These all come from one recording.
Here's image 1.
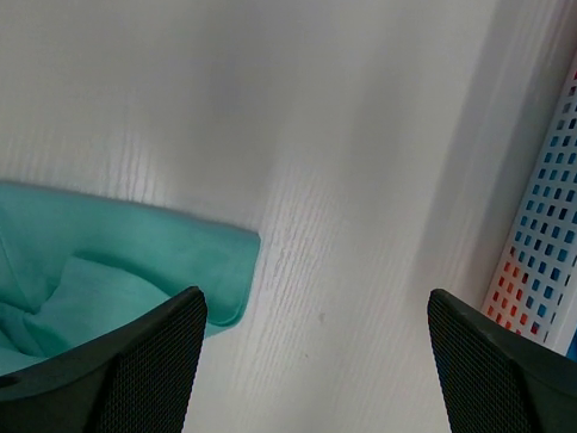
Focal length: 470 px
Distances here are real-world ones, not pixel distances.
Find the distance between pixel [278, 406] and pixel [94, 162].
About 19.0 cm.
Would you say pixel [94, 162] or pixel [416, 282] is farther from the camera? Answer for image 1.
Pixel [416, 282] is the farther one.
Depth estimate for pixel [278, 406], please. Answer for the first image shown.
Depth: 30.8 cm.
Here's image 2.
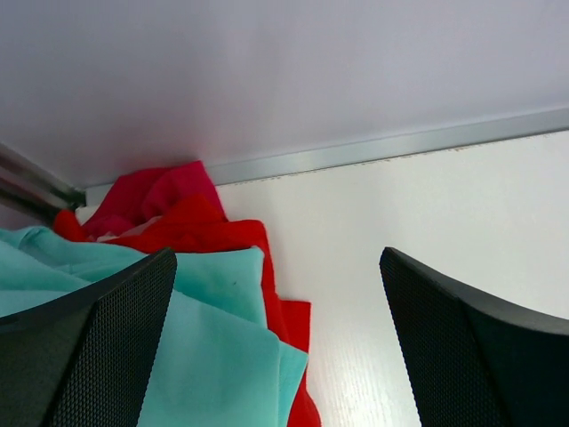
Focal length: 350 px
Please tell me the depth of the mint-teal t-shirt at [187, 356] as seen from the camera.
Approximately 17.0 cm.
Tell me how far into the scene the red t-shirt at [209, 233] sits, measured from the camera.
It's roughly 24.0 cm from the lens.
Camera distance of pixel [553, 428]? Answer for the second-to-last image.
6.3 cm from the camera.
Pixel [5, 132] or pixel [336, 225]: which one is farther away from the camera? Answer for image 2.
Pixel [336, 225] is the more distant one.
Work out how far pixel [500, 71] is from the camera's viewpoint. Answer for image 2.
Roughly 26.9 cm.
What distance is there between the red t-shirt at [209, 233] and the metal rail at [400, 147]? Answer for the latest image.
Straight line: 21.4 cm.
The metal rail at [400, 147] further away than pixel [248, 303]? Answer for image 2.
yes
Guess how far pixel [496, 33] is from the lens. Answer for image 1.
Somewhere near 28.1 cm.
